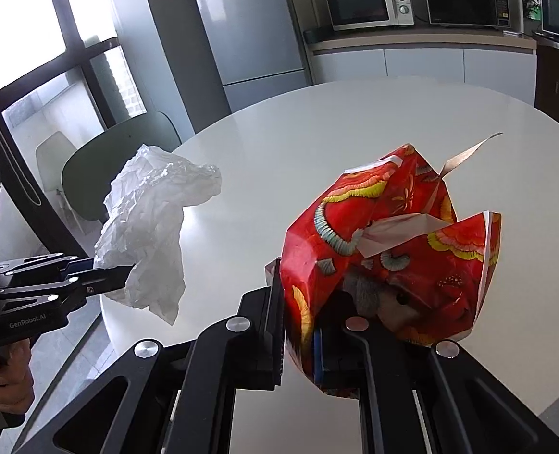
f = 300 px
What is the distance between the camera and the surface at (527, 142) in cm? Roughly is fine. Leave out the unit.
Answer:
30
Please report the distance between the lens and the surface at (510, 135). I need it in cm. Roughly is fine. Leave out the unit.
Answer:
33
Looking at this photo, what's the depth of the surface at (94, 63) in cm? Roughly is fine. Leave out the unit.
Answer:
137
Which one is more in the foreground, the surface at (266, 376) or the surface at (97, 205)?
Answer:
surface at (266, 376)
